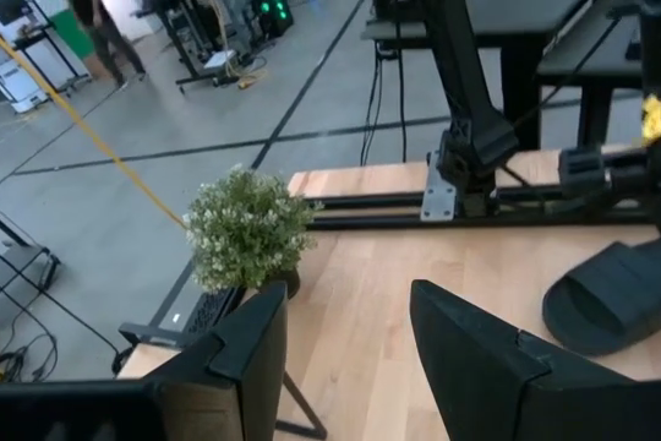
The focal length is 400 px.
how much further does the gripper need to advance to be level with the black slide About 26.6 cm.
